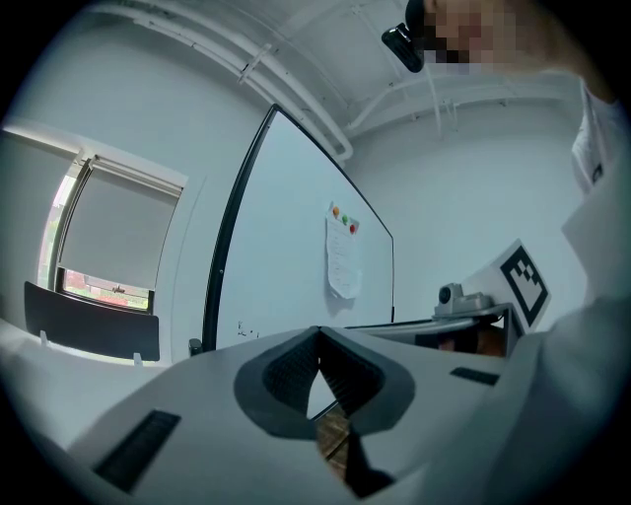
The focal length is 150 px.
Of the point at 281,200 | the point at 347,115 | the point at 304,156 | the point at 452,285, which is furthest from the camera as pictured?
the point at 347,115

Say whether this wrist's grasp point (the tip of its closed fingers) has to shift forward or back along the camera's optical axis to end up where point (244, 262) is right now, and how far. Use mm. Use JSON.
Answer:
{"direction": "forward", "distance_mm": 129}

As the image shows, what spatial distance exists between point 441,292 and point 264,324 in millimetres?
282

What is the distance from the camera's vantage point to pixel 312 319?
0.357 metres

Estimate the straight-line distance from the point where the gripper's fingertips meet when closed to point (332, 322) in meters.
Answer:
0.350

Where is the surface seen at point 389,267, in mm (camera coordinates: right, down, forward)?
(528, 107, 1009)

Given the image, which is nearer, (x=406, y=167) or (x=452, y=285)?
(x=452, y=285)

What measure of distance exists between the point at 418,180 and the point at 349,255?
1421 millimetres

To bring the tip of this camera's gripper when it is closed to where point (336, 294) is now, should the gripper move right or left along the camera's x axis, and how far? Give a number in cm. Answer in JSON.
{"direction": "right", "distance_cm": 4.6}

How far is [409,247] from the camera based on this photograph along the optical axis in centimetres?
116.4

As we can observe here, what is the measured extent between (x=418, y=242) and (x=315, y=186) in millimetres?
1133

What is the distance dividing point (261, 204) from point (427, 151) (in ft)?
6.546

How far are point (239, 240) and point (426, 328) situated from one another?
267 mm

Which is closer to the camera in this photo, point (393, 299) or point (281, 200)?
point (281, 200)

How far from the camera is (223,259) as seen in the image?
0.691 feet

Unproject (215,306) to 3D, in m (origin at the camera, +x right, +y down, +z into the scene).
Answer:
(-0.154, 0.081, 0.194)

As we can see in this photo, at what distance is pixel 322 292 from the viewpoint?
0.397m

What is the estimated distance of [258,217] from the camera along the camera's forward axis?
267 mm

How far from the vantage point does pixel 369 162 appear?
1726 mm

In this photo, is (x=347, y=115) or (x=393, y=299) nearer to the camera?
(x=393, y=299)

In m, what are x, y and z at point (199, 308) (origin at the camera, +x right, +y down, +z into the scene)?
(-0.686, 0.324, 0.710)

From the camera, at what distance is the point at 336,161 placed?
1.607 metres

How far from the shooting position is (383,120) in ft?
5.155

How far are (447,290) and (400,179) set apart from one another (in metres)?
1.702

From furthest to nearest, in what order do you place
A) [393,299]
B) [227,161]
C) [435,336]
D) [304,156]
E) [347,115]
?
[347,115], [393,299], [227,161], [304,156], [435,336]

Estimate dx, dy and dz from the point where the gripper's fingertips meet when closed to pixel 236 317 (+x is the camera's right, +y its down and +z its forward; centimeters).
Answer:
(-14.1, 5.3, 10.8)

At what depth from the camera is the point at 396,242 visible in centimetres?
124.4
